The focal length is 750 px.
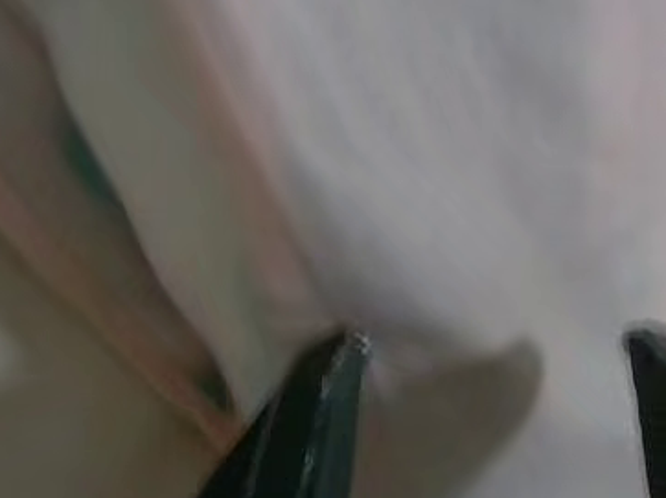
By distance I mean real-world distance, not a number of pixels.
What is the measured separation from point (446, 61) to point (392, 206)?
24 millimetres

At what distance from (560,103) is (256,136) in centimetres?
5.1

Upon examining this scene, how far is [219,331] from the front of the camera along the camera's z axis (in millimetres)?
120

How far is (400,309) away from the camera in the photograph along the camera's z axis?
0.350 feet

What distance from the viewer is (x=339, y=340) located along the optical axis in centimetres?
9.8

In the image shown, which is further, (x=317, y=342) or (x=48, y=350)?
(x=48, y=350)

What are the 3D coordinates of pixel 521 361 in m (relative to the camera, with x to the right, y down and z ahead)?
(0.030, 0.018, 0.117)

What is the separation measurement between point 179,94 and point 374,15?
2.8 centimetres

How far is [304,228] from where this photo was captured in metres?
0.100

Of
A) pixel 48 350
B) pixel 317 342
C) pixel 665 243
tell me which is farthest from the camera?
pixel 48 350

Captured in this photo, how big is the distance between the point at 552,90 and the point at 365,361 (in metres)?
0.052

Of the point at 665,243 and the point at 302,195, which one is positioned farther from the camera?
the point at 665,243

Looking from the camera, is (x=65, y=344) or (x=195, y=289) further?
(x=65, y=344)

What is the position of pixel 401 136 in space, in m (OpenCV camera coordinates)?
(0.010, -0.016, 0.107)

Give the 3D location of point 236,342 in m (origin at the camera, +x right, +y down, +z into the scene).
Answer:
(-0.014, 0.014, 0.119)

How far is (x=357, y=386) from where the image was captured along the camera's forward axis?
10.3 cm

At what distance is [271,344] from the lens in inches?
4.44

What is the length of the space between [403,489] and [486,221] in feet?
0.152

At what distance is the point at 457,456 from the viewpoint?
12.0 centimetres

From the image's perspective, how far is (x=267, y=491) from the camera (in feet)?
0.254

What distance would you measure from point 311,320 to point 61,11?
0.187 feet

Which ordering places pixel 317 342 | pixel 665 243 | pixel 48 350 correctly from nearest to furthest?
1. pixel 317 342
2. pixel 665 243
3. pixel 48 350

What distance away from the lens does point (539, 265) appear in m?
0.119
